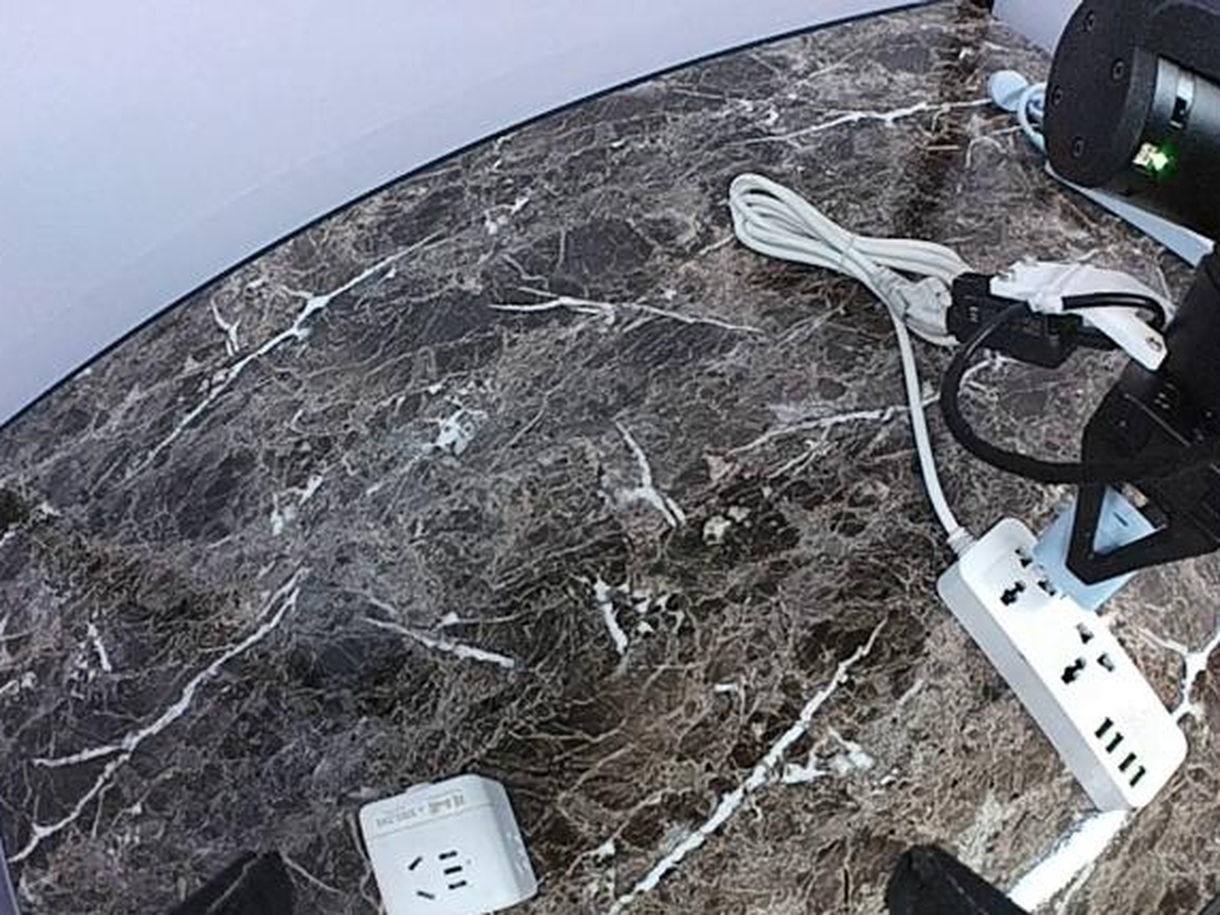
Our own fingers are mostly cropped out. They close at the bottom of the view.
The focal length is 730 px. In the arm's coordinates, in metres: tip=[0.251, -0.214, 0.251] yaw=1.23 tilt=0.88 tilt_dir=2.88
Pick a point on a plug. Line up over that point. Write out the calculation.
Plug: at (444, 841)
Spot straight below the gripper: (643, 864)
Offset right in the image: about -0.077 m
Offset up in the image: about 0.010 m
Image right, in the arm's axes = (cos(yaw), sin(yaw)) = (cos(1.23), sin(1.23)) = (0.334, 0.942)
Image up, in the arm's axes = (-sin(yaw), cos(yaw)) = (-0.942, 0.334)
Move = offset right * image right + offset up * image up = -0.077 * (0.334, 0.942) + 0.010 * (-0.942, 0.334) = (-0.035, -0.069) m
Goal = tip + move = (0.251, -0.214) + (-0.035, -0.069) = (0.216, -0.283) m
Length of the move = sqrt((-0.035)^2 + (-0.069)^2) = 0.077 m
Lined up already (within 0.02 m)? 0.077 >= 0.02, so no
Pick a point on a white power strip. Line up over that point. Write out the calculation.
White power strip: at (1052, 649)
Spot straight below the gripper: (643, 864)
Offset right in the image: about 0.199 m
Offset up in the image: about 0.078 m
Image right, in the arm's axes = (cos(yaw), sin(yaw)) = (cos(1.23), sin(1.23)) = (0.334, 0.942)
Image up, in the arm's axes = (-sin(yaw), cos(yaw)) = (-0.942, 0.334)
Move = offset right * image right + offset up * image up = 0.199 * (0.334, 0.942) + 0.078 * (-0.942, 0.334) = (-0.007, 0.214) m
Goal = tip + move = (0.251, -0.214) + (-0.007, 0.214) = (0.244, 0.000) m
Length of the move = sqrt((-0.007)^2 + 0.214^2) = 0.214 m
Lined up already (within 0.02 m)? 0.214 >= 0.02, so no
